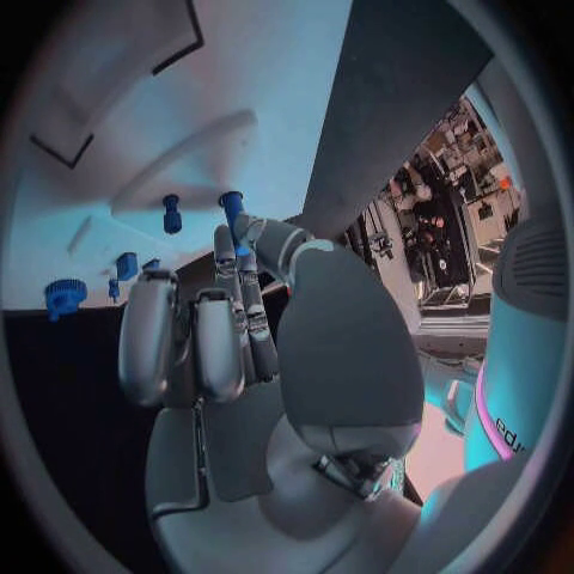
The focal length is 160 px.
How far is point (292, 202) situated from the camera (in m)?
0.201

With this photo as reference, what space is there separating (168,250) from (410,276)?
3462mm

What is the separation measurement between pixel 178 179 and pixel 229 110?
0.165ft

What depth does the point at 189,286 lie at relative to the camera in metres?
0.337

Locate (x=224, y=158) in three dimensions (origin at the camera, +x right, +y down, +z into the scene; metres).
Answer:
(-0.040, -0.069, 0.093)

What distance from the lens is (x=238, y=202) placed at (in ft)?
0.409

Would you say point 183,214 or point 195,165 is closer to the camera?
point 195,165

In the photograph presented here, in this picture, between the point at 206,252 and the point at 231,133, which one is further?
the point at 206,252

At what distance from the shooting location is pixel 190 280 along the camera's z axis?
311mm

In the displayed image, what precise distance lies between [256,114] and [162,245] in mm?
144

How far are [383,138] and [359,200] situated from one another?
0.156 metres

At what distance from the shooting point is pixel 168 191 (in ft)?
0.294

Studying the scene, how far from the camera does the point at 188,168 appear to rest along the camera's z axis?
0.275ft

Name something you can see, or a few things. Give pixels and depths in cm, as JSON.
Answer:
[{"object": "small blue cylindrical peg", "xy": [232, 203], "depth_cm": 12.2}]

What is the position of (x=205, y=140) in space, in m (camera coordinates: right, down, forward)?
(-0.046, -0.068, 0.074)

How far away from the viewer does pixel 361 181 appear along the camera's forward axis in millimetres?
210

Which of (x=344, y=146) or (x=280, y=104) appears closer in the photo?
(x=280, y=104)

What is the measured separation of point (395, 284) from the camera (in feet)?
7.948
